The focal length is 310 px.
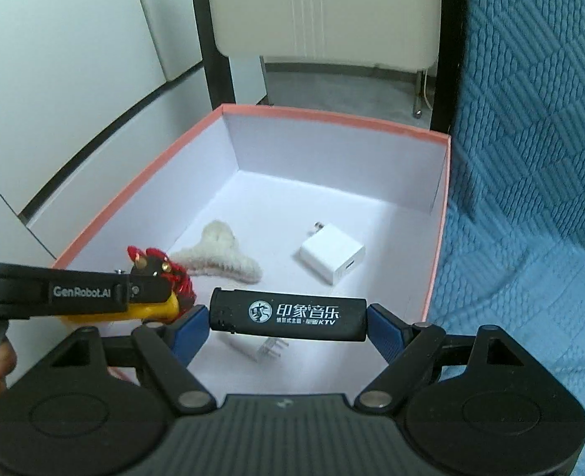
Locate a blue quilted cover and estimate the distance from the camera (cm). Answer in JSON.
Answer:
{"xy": [531, 187], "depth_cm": 29.6}

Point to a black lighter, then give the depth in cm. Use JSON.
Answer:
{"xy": [287, 314], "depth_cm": 13.8}

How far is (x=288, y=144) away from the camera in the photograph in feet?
1.293

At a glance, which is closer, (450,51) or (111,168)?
(450,51)

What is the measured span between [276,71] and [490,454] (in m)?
2.015

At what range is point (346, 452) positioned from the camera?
42 mm

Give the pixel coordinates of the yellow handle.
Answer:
[156, 312]

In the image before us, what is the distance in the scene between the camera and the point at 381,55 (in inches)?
11.16

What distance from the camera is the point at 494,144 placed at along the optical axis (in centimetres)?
28.7

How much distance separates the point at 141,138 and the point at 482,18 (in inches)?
20.94

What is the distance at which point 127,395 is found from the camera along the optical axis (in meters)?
0.052

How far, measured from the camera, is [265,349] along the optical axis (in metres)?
0.268

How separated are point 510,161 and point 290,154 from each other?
285mm

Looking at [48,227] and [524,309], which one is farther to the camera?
[48,227]

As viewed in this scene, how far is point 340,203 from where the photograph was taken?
40.2 centimetres

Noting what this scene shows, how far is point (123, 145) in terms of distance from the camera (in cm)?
44.7

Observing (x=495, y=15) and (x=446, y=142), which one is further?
(x=446, y=142)

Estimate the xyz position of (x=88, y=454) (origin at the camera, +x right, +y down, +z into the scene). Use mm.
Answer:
(-34, 37, 34)

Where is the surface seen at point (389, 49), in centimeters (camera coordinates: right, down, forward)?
(10.5, -20.0, 27.4)

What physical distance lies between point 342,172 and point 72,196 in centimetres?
39.8
